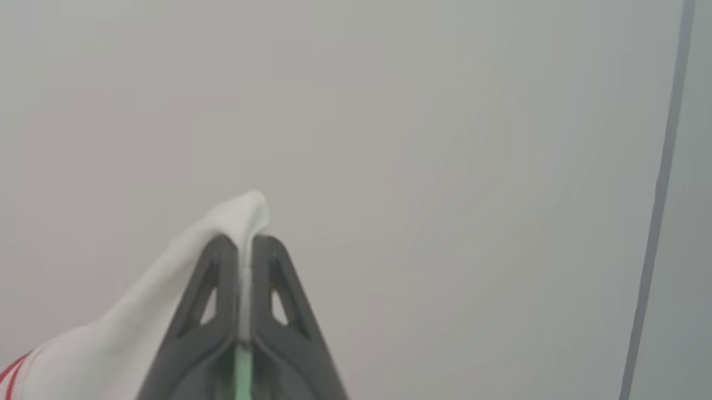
[request] In this picture, how far from the camera is the spot at (444, 26)? No need to be exact. Reply in plain English.
[reply] Its depth is about 39 centimetres.
[request] From where this photo was taken, how far away is the spot at (604, 71)? No need to be exact. Reply in plain English.
[reply] It's roughly 40 centimetres from the lens.
[request] depth from camera for the spot at (613, 78)
No need to be exact. Reply in plain English.
[reply] About 40 centimetres from the camera.
[request] How far does the spot at (490, 280) sit from the spot at (613, 78)? No need to be exact. Reply in plain English.
[reply] approx 16 centimetres
[request] Is the spot at (448, 98) nearer than 60 centimetres to the camera or not?
[reply] yes
[request] Tell me if the spot at (432, 133) is nearer to the camera than 21 centimetres.
[reply] no
